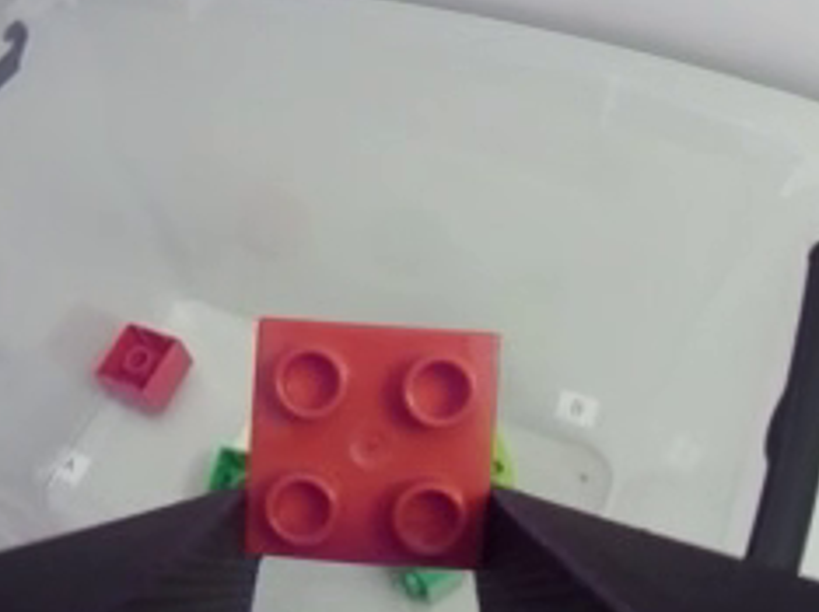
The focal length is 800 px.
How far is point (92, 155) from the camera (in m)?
0.316
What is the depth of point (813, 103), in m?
0.455
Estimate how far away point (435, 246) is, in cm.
28.7
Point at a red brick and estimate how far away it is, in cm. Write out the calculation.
Location: (376, 438)
Opposite edges: (251, 436), (492, 452)
Size in pixels = √((492 − 251)² + (452 − 436)²) = 242 px
True size ≈ 3.1 cm
Distance = focal length × true size ÷ size in pixels = 800 × 3.1 ÷ 242 = 10.2 cm
